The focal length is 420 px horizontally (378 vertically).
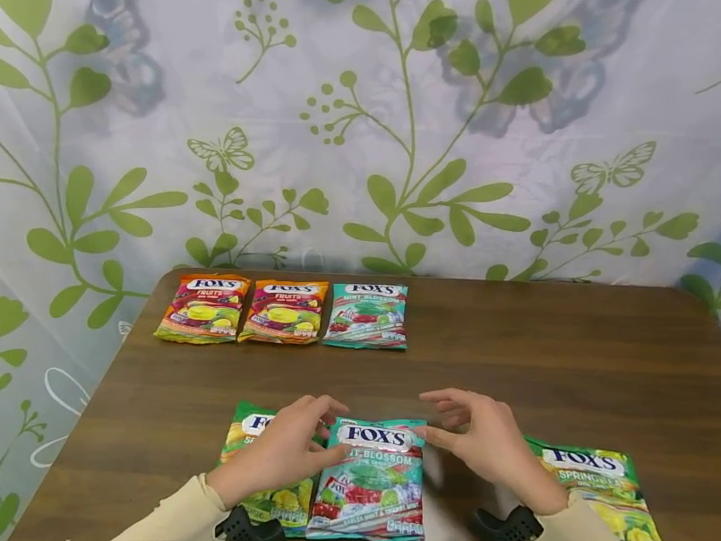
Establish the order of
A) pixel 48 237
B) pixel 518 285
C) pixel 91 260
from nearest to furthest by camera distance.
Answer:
pixel 48 237 < pixel 91 260 < pixel 518 285

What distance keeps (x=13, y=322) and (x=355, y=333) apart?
1.590 feet

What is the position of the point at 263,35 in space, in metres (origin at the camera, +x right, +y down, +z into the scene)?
(-0.125, -0.336, 0.550)

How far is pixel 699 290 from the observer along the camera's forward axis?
2.686 feet

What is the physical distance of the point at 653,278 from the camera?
816 millimetres

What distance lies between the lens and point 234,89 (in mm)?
609

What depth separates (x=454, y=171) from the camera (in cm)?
66.3

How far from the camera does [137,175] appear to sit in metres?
0.696

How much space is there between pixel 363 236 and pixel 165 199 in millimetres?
369

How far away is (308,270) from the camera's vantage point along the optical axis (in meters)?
0.902

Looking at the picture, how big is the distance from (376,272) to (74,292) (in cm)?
53.9

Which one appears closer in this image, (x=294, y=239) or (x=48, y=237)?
(x=48, y=237)

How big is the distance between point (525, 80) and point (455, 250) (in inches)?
12.59

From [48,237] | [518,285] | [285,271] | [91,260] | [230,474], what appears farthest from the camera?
[285,271]

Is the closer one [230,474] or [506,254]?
[230,474]

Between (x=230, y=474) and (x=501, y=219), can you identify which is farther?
(x=501, y=219)

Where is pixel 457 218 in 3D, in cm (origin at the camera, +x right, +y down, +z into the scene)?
(16.4, -9.8, 72.4)

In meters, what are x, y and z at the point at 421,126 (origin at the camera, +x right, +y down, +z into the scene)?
(0.088, -0.230, 0.619)

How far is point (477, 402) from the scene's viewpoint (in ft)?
1.537

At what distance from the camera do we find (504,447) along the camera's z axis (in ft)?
1.354

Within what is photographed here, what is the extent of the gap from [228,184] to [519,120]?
0.483 m

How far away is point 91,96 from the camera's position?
1.907ft

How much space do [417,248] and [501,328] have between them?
0.215 m
